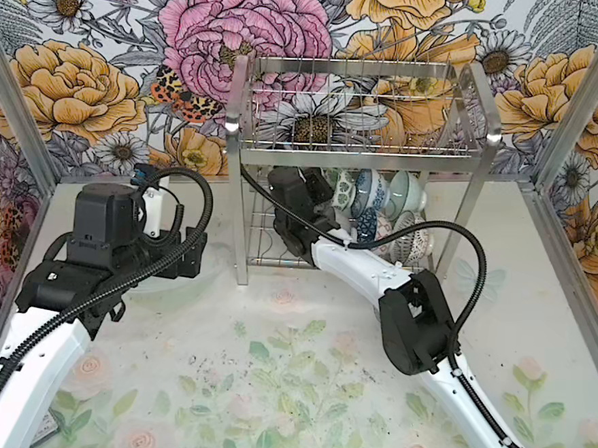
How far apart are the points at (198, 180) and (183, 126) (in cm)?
58.4
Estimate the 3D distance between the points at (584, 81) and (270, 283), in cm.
76.9
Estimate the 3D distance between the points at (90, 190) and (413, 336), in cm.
45.7
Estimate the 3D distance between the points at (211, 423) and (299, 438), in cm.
14.7
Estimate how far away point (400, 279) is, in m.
0.733
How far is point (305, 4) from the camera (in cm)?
94.6
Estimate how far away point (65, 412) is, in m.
0.873
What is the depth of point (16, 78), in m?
1.041
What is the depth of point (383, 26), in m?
0.985
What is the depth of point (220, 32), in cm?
98.2
